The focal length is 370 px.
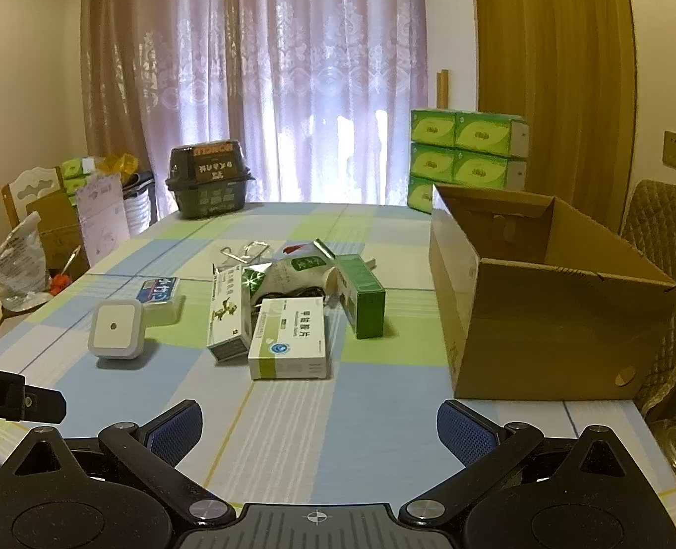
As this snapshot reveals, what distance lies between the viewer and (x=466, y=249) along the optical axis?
291 mm

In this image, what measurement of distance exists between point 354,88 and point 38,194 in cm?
149.1

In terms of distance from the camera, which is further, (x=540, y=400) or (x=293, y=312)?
(x=293, y=312)

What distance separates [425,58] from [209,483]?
1.716m

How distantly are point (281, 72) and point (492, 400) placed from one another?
1.663m

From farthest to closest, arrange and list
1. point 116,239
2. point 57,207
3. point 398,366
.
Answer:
point 116,239 → point 57,207 → point 398,366

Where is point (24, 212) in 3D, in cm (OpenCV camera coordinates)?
(-128.7, -30.4, 112.3)

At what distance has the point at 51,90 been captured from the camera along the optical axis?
1443mm

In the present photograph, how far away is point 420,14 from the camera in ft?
4.379

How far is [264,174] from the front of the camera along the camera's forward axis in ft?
5.673

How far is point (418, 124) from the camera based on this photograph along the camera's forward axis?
0.796 m

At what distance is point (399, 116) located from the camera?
5.143 feet

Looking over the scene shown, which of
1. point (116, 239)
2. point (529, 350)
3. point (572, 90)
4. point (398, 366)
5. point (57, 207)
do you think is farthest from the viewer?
point (116, 239)

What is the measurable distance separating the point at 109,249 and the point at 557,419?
5.160 ft

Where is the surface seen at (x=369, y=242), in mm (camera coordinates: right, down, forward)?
(56, -57, 664)

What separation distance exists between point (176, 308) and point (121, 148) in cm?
177.7

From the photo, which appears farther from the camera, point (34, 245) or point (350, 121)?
point (350, 121)

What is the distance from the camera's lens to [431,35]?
1.319 m

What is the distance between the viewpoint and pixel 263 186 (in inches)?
68.89

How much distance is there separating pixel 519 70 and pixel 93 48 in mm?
2065

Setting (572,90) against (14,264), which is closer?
(572,90)

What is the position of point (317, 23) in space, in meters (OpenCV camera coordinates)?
(-0.075, -1.160, 1.423)

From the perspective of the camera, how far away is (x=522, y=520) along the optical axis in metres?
0.045
